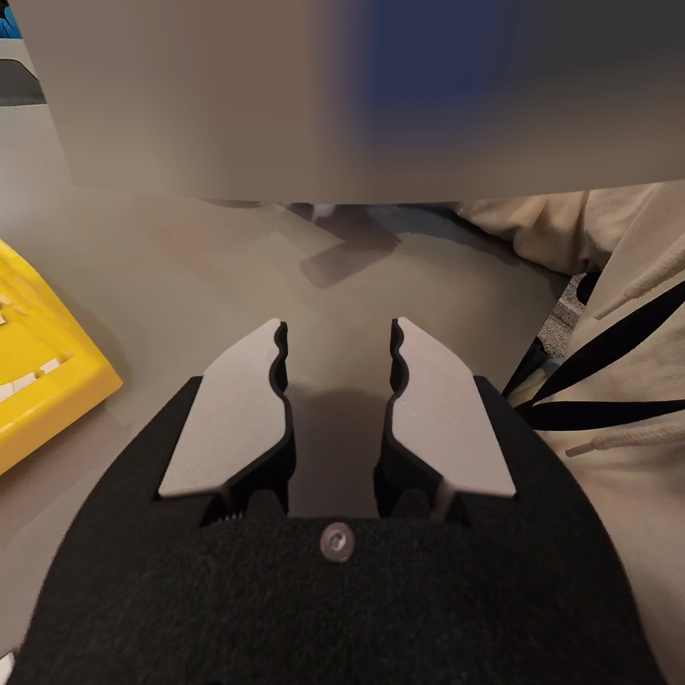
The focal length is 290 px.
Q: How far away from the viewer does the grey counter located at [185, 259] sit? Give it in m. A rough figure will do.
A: roughly 0.26 meters
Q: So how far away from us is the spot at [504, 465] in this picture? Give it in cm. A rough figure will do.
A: roughly 7 centimeters
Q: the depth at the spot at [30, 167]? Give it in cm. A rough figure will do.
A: roughly 28 centimeters
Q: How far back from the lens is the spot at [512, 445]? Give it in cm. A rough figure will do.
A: roughly 7 centimeters
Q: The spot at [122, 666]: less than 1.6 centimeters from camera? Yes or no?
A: no
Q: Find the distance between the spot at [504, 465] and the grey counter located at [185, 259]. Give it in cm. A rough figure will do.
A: roughly 28 centimeters
